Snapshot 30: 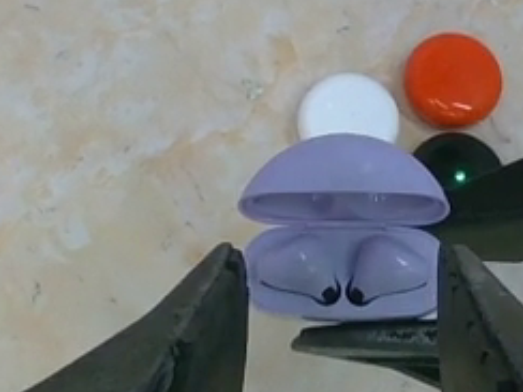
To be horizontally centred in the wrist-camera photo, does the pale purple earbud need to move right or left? left
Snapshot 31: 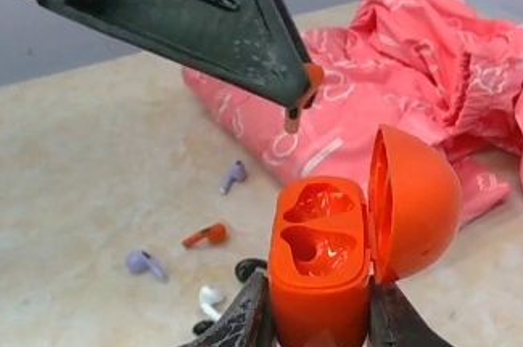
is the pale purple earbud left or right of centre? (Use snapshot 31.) left
